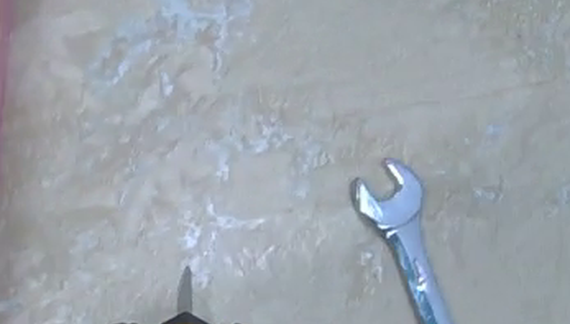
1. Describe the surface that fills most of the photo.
Mottled beige-grey surface with pale, shiny patches
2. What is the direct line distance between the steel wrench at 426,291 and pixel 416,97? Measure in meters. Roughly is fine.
0.07 metres.
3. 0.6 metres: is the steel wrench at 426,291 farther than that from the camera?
No.
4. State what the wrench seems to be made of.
It seems to be made of shiny, silvery metal.
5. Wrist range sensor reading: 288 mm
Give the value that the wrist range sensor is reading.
288 mm
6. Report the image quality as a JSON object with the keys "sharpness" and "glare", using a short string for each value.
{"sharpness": "somewhat soft", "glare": "some pale reflections"}
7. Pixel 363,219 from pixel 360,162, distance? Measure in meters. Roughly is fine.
0.02 metres.
